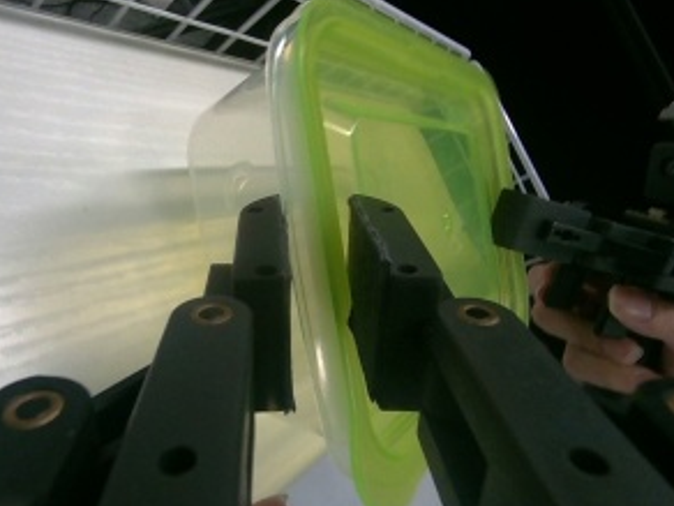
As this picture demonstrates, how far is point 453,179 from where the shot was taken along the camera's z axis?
214mm

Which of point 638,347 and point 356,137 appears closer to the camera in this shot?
point 356,137

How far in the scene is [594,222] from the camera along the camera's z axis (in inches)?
8.79

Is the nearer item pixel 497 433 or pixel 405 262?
pixel 497 433

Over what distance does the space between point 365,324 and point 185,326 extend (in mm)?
36

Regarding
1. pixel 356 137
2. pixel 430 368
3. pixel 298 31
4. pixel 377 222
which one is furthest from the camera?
pixel 356 137

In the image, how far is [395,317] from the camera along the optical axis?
3.32 inches

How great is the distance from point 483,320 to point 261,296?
0.034 meters

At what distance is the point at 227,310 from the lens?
7.5 cm

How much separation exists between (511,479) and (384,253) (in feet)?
0.142

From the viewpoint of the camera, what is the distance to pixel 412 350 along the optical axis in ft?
0.283

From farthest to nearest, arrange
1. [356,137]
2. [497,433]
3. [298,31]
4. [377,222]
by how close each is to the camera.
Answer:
[356,137] > [298,31] > [377,222] > [497,433]

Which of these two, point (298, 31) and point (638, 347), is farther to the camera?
point (638, 347)

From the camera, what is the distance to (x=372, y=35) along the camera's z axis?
6.56 inches

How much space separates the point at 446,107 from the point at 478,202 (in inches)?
1.62

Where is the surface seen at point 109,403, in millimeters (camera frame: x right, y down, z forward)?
(-31, 20, 65)

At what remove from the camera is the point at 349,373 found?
0.118 m

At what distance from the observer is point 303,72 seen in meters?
0.122

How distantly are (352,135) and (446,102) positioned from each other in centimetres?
4.0

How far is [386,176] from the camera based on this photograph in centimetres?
20.2

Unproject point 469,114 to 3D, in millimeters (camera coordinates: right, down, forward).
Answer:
(53, -57, 211)

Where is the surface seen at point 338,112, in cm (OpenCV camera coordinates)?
(0.0, -5.4, 19.3)

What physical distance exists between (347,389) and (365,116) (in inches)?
4.57
